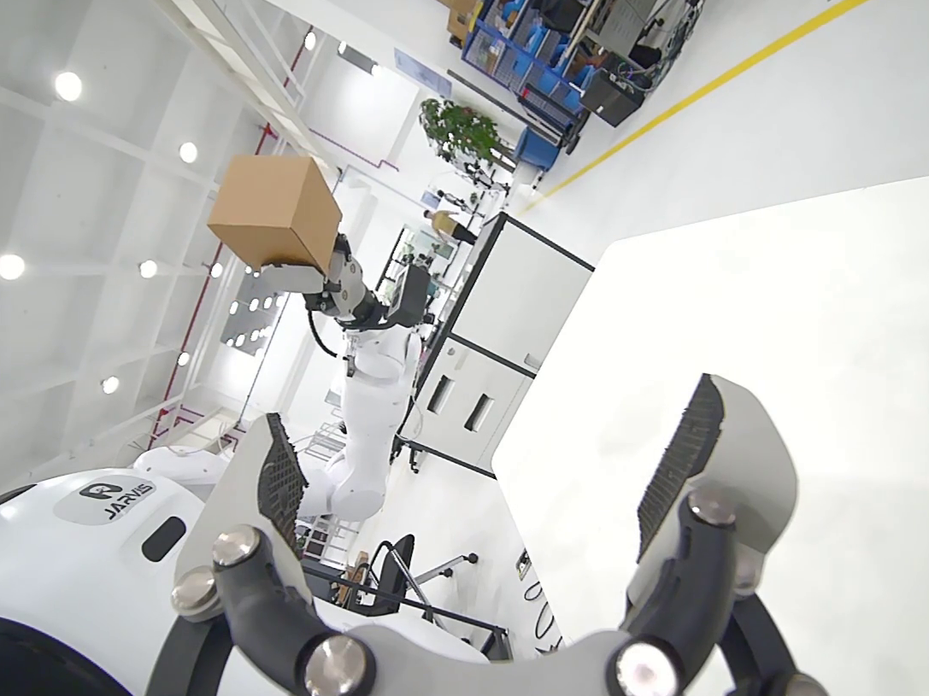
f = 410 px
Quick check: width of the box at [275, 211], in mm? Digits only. 118
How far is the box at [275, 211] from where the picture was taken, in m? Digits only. 0.358
